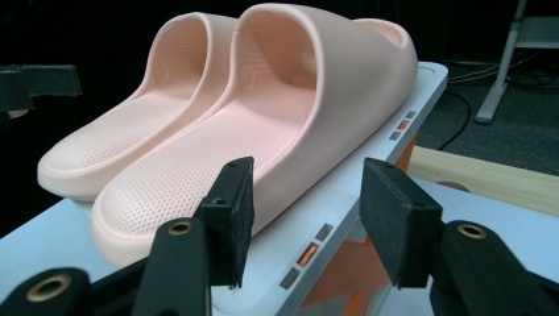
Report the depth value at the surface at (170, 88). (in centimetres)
Roughly 26.5cm.

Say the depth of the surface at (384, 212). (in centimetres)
Roughly 8.2cm.

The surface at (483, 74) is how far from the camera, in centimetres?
Roughly 179.1cm.

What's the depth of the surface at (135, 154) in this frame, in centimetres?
Roughly 18.2cm.

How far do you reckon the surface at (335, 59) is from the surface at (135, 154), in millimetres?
Roughly 135mm.

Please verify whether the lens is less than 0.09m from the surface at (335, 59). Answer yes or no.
No.

